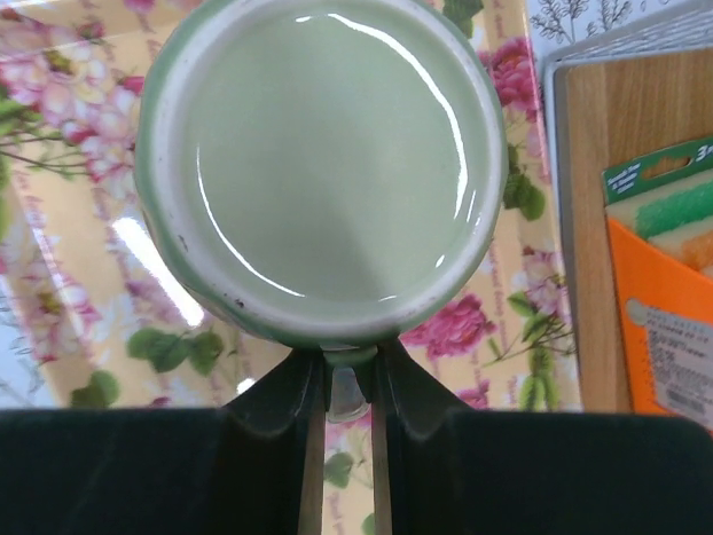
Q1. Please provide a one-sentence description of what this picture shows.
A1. A dark two-fingered gripper holds a pale green cup by its handle above a flower-patterned tray, with a wooden board and a pack of sponges to the right.

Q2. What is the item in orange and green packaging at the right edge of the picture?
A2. A pack of sponges

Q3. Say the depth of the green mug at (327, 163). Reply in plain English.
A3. 4 in or so.

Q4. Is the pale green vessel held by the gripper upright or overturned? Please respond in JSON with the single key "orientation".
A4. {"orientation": "upright"}

